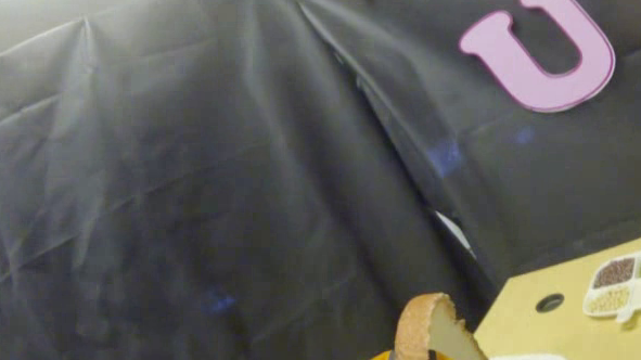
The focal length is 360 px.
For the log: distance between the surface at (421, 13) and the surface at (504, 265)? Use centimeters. 80.6
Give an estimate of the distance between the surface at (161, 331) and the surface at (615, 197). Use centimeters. 100.7
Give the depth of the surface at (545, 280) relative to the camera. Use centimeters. 57.3
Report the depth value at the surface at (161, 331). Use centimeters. 58.2
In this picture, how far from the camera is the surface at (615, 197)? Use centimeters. 58.1
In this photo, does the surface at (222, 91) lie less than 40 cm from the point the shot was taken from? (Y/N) N.
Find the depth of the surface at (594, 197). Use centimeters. 62.1
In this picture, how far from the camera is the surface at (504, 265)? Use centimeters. 81.3
